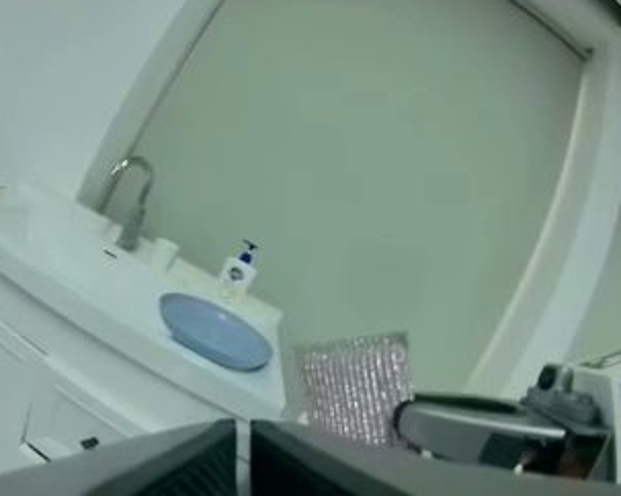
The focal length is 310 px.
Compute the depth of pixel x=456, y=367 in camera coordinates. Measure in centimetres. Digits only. 113.3
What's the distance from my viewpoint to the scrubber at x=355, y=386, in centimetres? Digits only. 19.9
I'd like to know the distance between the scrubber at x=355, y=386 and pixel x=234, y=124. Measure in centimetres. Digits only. 104.3
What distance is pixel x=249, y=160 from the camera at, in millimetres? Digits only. 1046
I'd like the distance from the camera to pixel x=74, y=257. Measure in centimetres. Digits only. 70.0
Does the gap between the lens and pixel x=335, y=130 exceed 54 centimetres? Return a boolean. True
